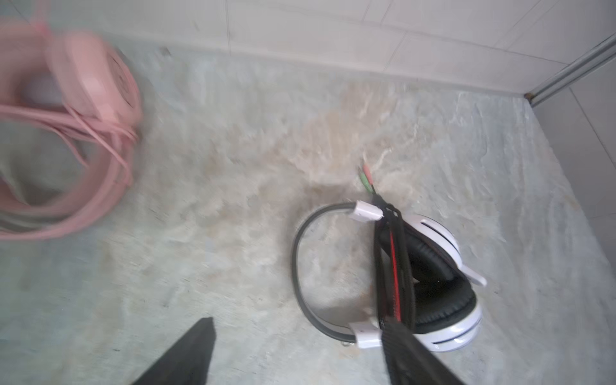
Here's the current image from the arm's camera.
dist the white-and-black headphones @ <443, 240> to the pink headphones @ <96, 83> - 41.9 cm.
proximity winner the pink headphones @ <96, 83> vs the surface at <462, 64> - The pink headphones @ <96, 83>.
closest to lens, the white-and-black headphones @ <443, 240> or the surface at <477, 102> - The white-and-black headphones @ <443, 240>.
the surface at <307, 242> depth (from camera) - 31.3 cm.
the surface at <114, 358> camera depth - 22.8 cm.
